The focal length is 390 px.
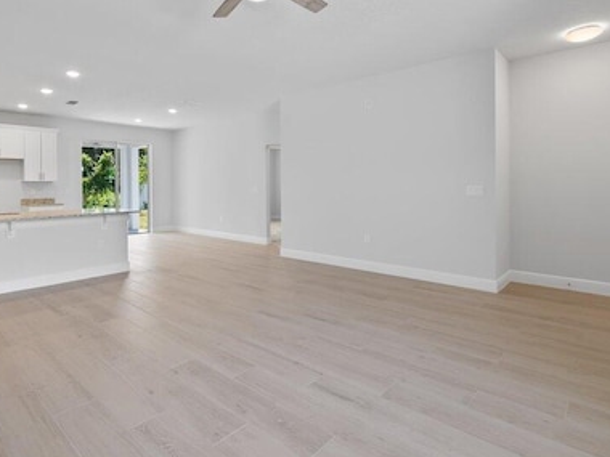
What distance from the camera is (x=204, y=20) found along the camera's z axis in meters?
3.10

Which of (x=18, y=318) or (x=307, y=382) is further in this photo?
(x=18, y=318)

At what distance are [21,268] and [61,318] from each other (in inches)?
55.2

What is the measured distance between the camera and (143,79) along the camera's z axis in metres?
4.82

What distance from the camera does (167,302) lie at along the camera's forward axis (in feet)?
13.0

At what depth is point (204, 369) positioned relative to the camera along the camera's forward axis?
258 centimetres

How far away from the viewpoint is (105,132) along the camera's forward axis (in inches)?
320

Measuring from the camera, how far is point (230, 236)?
8.48 m

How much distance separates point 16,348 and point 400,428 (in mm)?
2660

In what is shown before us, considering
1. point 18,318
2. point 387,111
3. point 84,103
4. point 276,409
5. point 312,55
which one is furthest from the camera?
point 84,103

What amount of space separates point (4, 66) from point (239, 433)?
4.83 meters

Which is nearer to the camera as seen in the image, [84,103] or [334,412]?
[334,412]

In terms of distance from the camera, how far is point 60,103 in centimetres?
601

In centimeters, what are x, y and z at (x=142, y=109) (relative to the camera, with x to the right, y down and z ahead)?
(-311, -226, 679)

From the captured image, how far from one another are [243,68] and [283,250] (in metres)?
3.10

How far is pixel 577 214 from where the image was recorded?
466 centimetres

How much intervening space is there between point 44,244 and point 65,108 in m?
3.42

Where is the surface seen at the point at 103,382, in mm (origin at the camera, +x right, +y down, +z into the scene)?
(-1247, 930, 2350)

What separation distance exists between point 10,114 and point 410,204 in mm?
7380

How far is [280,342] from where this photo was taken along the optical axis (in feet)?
10.1

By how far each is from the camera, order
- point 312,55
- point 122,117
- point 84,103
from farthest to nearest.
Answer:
point 122,117, point 84,103, point 312,55

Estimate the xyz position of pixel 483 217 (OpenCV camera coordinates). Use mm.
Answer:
(1933, -166, 4585)

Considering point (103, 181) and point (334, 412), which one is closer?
point (334, 412)
